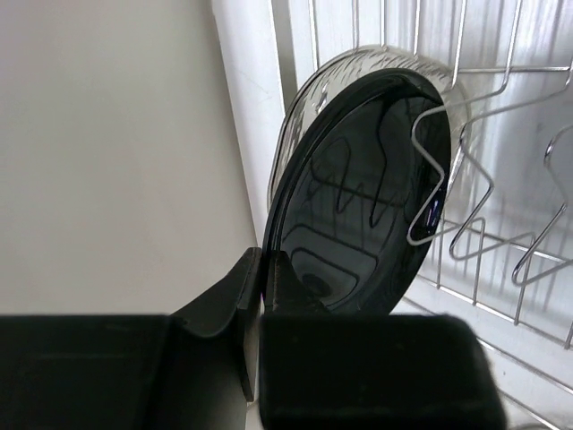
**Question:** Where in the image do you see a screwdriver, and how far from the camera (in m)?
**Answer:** No screwdriver in view.

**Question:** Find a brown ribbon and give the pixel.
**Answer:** No brown ribbon visible.

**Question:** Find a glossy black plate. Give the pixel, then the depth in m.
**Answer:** (358, 197), 0.177 m

